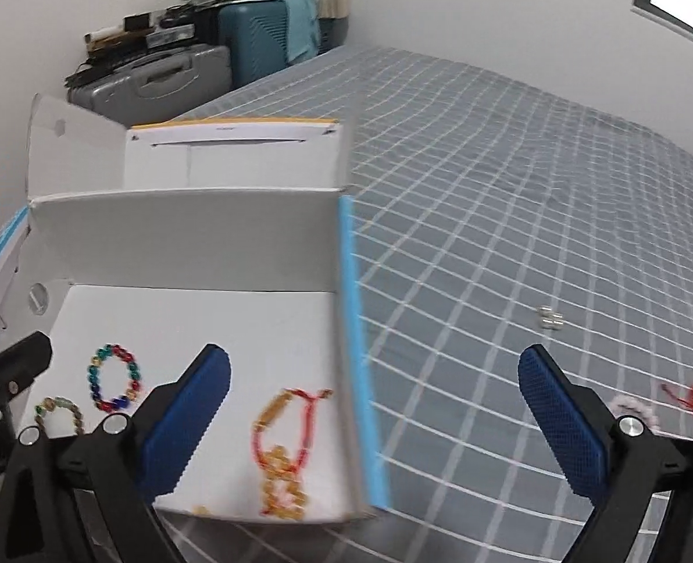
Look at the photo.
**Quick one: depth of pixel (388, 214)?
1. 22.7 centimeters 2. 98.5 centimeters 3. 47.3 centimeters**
3

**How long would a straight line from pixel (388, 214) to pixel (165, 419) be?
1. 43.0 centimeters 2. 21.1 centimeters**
1

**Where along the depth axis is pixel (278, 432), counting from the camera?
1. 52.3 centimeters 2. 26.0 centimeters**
2

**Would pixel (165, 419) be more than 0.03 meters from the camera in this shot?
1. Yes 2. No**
1

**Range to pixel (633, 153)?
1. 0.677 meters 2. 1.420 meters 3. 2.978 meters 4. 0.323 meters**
1

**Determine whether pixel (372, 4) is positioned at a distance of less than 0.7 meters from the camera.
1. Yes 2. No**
2

